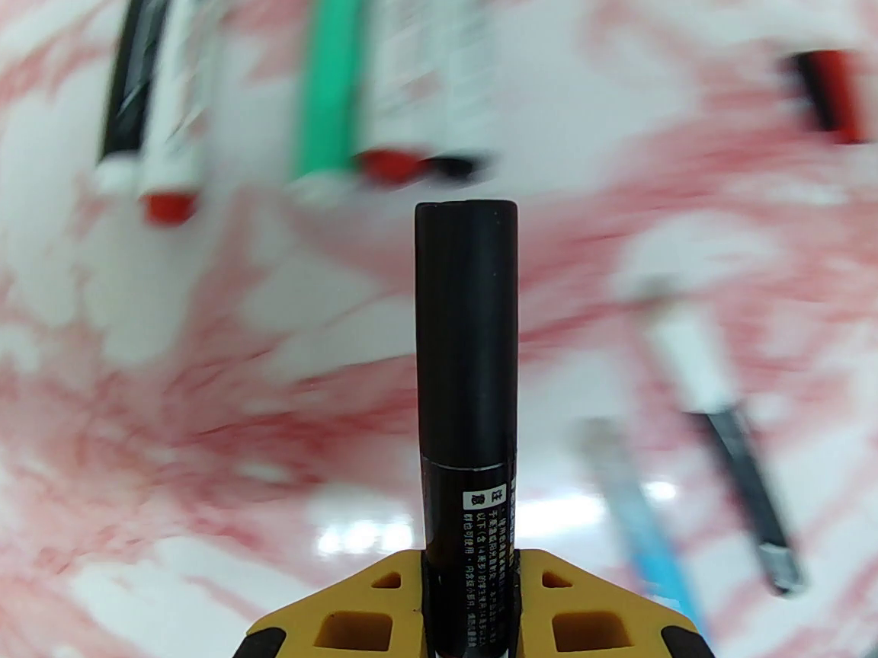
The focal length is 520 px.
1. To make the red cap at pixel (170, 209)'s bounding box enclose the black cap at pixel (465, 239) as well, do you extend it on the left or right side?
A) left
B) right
B
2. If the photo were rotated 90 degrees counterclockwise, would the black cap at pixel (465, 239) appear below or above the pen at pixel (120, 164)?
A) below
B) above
B
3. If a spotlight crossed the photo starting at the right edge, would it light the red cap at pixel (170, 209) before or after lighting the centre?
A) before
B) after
B
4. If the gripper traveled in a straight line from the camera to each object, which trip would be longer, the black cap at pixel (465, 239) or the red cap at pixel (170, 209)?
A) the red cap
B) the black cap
A
